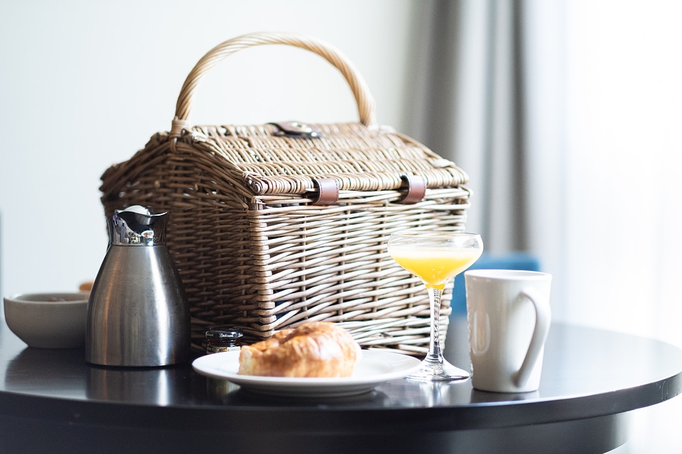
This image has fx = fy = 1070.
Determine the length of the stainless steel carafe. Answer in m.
close to 0.159 metres

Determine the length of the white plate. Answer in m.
close to 0.192 metres

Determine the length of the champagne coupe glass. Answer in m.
close to 0.144 metres

